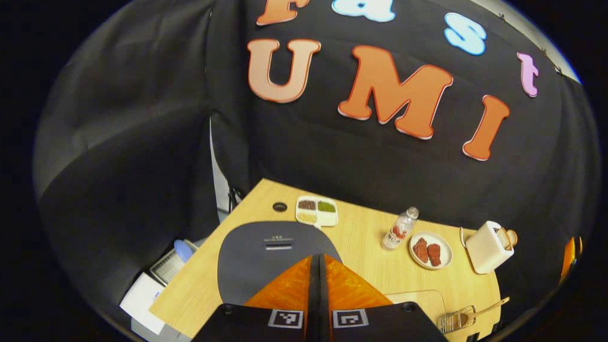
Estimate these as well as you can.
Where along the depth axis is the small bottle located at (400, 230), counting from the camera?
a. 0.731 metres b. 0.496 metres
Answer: b.
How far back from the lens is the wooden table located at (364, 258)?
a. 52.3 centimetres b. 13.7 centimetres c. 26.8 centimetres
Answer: a.
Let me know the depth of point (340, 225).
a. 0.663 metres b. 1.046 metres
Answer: a.
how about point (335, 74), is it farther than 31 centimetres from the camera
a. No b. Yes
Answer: b.
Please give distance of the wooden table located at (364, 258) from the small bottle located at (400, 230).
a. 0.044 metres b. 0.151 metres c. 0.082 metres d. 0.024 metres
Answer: b.
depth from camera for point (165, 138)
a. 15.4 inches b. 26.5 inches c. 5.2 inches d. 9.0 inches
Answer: b.
